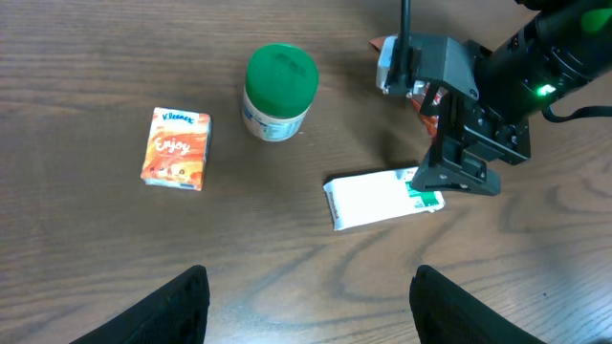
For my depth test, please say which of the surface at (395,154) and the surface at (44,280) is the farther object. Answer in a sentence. Checking the surface at (395,154) against the surface at (44,280), the farther from the camera turns out to be the surface at (395,154).
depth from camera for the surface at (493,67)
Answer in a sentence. The surface at (493,67) sits 0.22 m from the camera.
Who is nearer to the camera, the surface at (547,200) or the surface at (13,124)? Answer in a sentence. Weighing the surface at (547,200) against the surface at (13,124) for camera distance, the nearer is the surface at (13,124).
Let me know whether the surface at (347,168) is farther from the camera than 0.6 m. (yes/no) no
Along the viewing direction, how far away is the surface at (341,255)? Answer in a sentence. The distance between the lens and the surface at (341,255) is 0.32 m.
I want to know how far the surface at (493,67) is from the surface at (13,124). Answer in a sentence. The vector from the surface at (493,67) to the surface at (13,124) has a length of 0.42 m.
